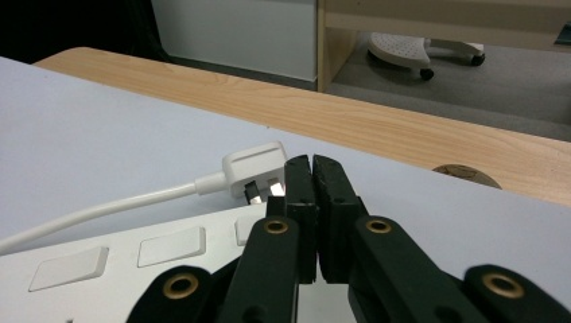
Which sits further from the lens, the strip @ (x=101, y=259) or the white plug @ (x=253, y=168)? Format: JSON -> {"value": "white plug"}
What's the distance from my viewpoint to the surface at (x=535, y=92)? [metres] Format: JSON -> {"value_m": 1.382}
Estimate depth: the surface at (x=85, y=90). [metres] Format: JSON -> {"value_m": 0.301}
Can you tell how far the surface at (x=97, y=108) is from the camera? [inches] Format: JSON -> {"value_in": 10.8}
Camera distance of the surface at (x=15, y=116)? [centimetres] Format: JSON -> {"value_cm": 27.3}
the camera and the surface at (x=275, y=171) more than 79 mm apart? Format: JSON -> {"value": true}
